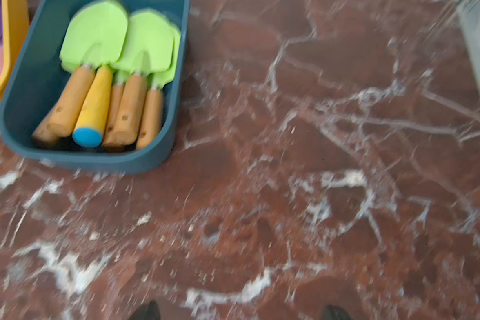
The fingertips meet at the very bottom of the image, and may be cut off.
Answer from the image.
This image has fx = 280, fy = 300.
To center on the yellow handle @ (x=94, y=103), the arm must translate left.
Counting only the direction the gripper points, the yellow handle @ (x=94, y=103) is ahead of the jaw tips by 21.5 centimeters.
